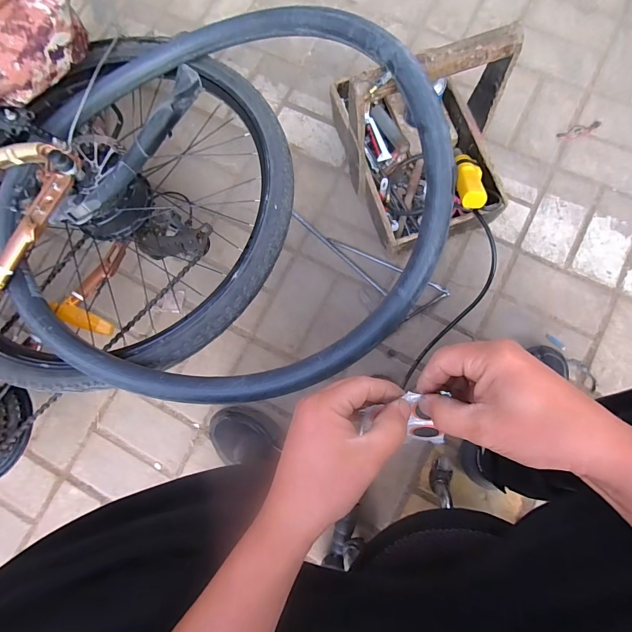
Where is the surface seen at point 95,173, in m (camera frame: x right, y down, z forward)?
(-0.336, -0.218, 0.553)

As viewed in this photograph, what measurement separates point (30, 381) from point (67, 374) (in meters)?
0.052

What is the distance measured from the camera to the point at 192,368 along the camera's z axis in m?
0.721

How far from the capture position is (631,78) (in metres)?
0.675

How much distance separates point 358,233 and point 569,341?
451mm

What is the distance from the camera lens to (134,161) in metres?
0.506

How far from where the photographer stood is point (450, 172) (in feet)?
1.323

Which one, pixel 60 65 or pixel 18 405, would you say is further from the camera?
pixel 18 405

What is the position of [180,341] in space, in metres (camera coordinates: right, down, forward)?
(-0.188, 0.035, 0.504)

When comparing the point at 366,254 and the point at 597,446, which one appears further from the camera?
the point at 366,254

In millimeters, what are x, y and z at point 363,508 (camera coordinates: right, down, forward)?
(87, 341, 623)

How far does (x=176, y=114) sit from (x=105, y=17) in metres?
0.598

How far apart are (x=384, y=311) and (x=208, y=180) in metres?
0.562

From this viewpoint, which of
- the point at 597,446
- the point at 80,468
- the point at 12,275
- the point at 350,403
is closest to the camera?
the point at 597,446

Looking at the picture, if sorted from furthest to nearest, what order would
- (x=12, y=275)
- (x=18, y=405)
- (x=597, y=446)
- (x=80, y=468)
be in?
1. (x=80, y=468)
2. (x=18, y=405)
3. (x=12, y=275)
4. (x=597, y=446)

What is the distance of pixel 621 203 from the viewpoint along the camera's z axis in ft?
2.114

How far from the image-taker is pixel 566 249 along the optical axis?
2.123 feet

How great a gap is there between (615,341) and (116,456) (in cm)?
97.7

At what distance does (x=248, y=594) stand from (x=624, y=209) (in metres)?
0.860

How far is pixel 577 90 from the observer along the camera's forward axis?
27.09 inches

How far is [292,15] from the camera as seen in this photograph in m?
0.498

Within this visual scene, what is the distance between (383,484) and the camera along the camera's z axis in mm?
621

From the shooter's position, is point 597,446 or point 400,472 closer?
point 597,446
